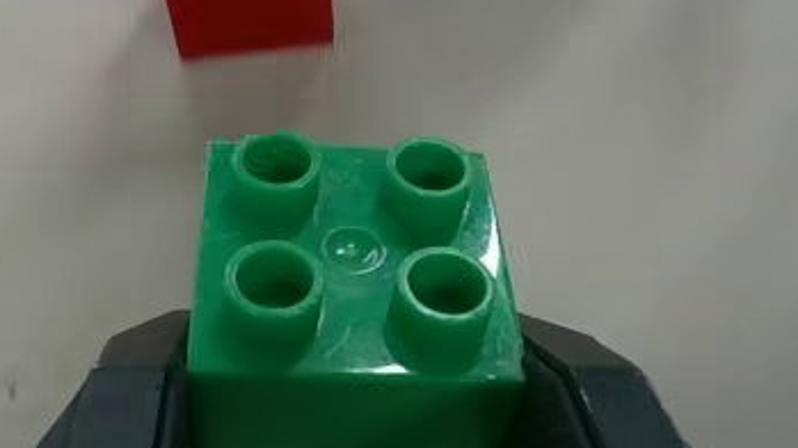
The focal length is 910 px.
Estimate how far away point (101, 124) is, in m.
0.176
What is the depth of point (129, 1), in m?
0.196
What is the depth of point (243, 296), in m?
0.077
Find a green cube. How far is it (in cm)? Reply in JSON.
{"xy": [355, 332], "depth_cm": 8.1}
